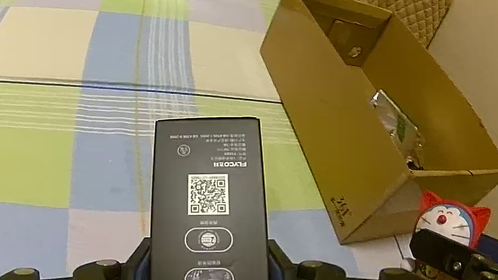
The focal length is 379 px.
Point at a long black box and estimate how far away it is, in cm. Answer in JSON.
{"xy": [209, 220], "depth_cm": 13.4}
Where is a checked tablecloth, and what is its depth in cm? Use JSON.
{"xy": [20, 149], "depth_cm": 36.1}
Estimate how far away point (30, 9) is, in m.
0.509
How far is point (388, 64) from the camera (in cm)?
57.9
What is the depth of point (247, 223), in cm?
13.3
